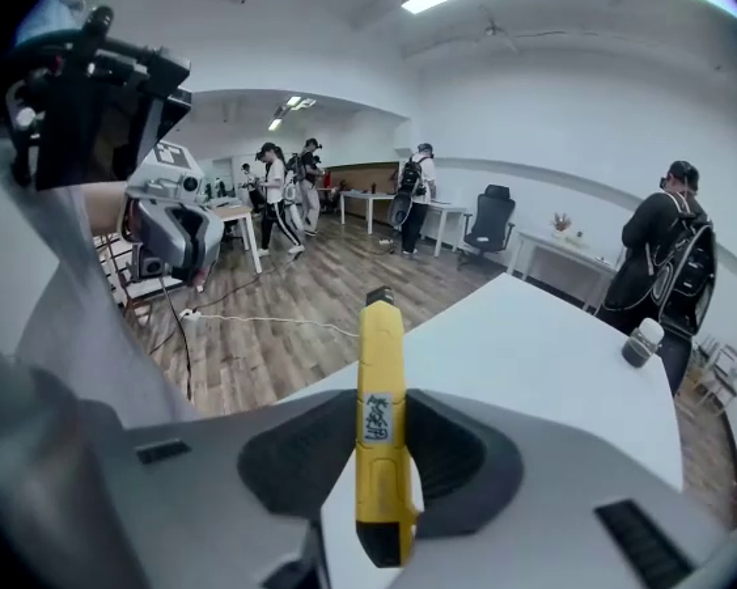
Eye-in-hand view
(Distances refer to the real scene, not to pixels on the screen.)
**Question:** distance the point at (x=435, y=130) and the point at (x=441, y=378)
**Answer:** The distance of the point at (x=435, y=130) from the point at (x=441, y=378) is about 355.2 centimeters.

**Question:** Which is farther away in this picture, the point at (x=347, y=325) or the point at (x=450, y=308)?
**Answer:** Between the point at (x=347, y=325) and the point at (x=450, y=308), the object deeper in the scene is the point at (x=347, y=325).

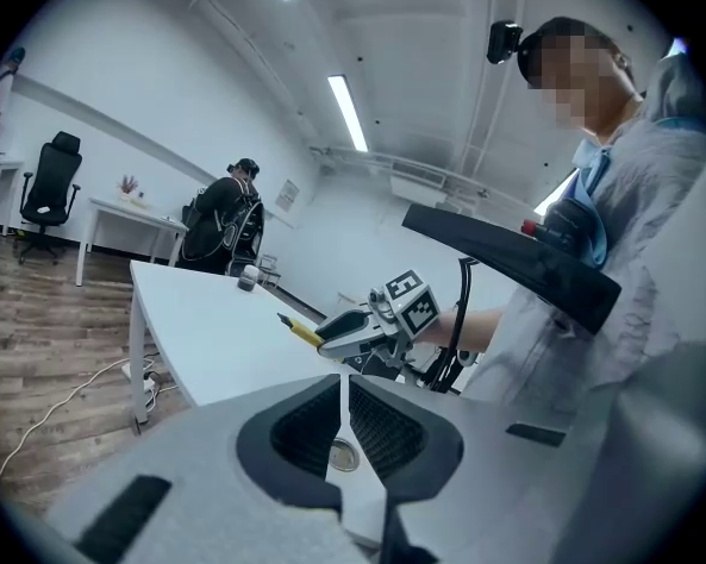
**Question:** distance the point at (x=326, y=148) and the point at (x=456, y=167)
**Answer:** The distance of the point at (x=326, y=148) from the point at (x=456, y=167) is about 224.8 centimeters.

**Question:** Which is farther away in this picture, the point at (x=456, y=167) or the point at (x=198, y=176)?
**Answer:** Between the point at (x=456, y=167) and the point at (x=198, y=176), the object deeper in the scene is the point at (x=456, y=167).

